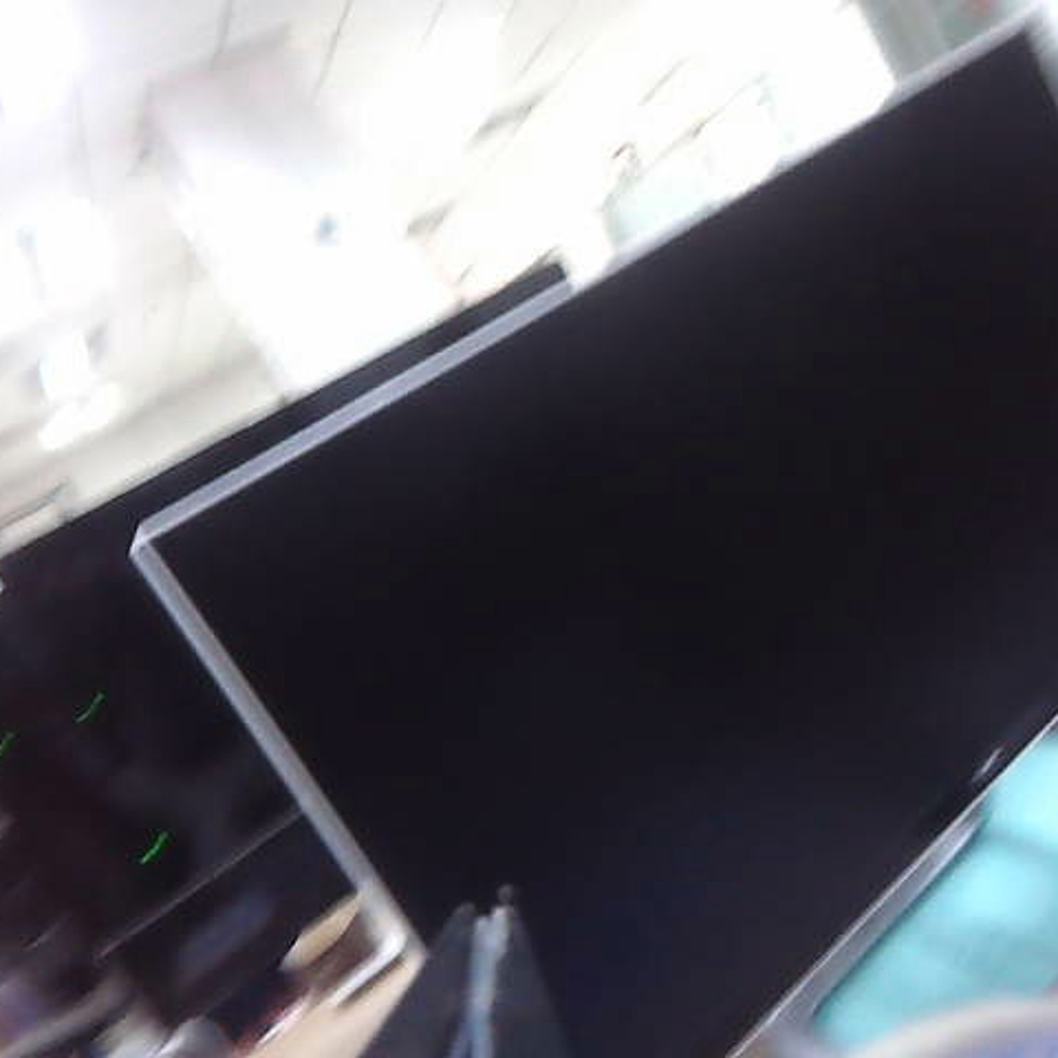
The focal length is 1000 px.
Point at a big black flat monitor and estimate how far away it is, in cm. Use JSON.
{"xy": [743, 574], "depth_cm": 45.0}
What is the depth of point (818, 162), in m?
0.479
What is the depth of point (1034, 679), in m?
0.518
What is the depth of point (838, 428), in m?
0.475
